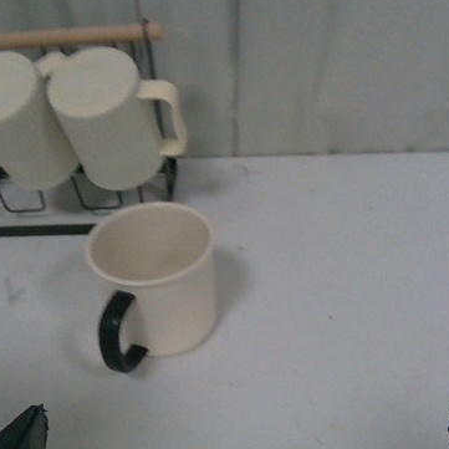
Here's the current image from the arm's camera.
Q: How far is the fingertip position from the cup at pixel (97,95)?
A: 35.3 cm.
